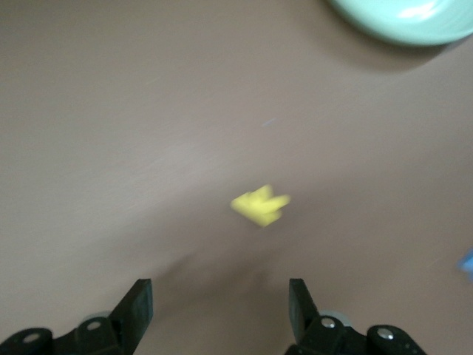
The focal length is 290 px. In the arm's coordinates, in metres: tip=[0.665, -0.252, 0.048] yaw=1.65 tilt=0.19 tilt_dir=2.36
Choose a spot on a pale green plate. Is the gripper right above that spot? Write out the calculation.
Pale green plate: at (414, 18)
Where the gripper would land: (214, 264)
Offset right in the image ≈ 0.183 m
Offset up in the image ≈ 0.206 m
Image right, in the arm's axes = (cos(yaw), sin(yaw)) = (cos(1.65), sin(1.65)) = (-0.079, 0.997)
Image up, in the arm's axes = (-sin(yaw), cos(yaw)) = (-0.997, -0.079)
Move = offset right * image right + offset up * image up = 0.183 * (-0.079, 0.997) + 0.206 * (-0.997, -0.079) = (-0.220, 0.166) m
New position = tip + move = (0.665, -0.252) + (-0.220, 0.166) = (0.445, -0.086) m
Length of the move = sqrt((-0.220)^2 + 0.166^2) = 0.276 m
Lined up (within 0.02 m)? 0.276 >= 0.02, so no
